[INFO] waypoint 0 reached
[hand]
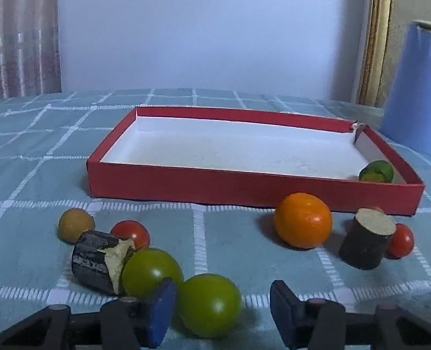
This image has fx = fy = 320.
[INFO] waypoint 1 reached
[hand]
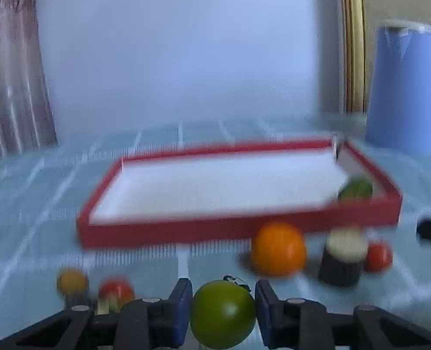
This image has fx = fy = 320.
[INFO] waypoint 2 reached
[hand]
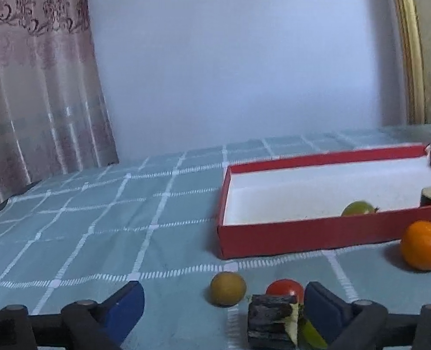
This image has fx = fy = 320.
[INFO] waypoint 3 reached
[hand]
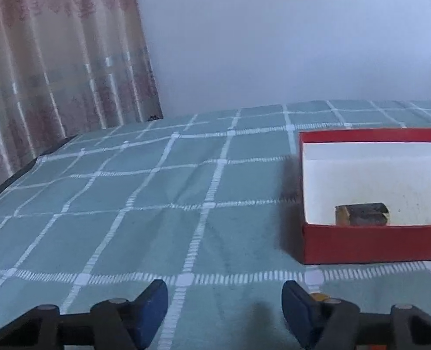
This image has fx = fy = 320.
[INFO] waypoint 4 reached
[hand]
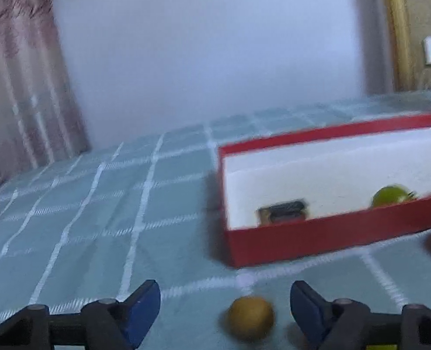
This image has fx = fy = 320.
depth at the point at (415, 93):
666 millimeters
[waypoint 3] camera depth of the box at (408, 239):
183 millimeters
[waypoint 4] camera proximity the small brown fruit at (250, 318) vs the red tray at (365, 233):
the small brown fruit
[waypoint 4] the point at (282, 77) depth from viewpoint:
1097 millimeters
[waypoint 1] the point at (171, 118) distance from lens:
1248 millimeters
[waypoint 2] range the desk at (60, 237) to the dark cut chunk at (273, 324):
323 millimeters
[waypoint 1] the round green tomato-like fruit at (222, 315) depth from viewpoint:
130 millimeters
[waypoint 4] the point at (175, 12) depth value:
1060 millimeters
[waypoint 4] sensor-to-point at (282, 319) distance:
174 millimeters
